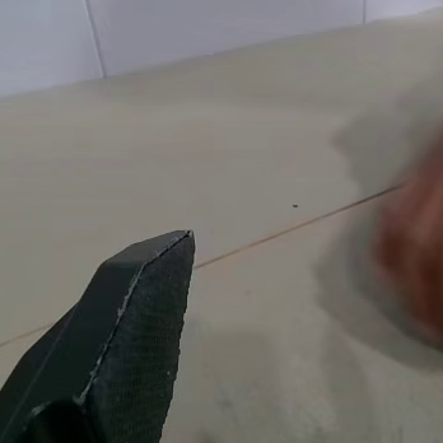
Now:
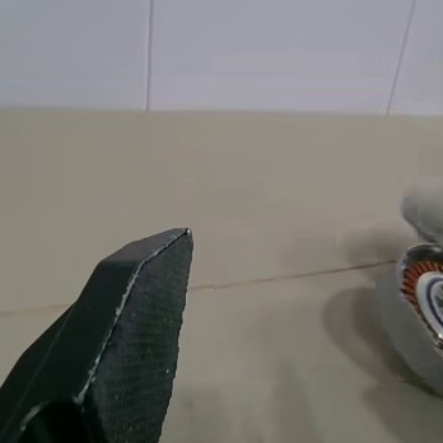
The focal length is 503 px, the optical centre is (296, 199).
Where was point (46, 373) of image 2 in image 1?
on the gripper
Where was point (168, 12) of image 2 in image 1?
out of view
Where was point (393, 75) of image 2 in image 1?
out of view
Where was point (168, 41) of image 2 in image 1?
out of view
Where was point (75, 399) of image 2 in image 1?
on the gripper
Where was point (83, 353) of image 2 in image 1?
on the gripper
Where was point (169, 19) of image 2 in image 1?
out of view
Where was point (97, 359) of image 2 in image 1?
on the gripper
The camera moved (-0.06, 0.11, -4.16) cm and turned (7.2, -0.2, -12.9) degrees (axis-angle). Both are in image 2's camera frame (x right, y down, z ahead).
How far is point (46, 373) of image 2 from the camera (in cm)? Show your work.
Match in image 1: it moves with the camera, so can't triangulate
Depth by eye ≈ 6.0 cm
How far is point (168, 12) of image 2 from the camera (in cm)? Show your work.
Match in image 1: out of view, so can't triangulate
Depth by eye ≈ 57.4 cm
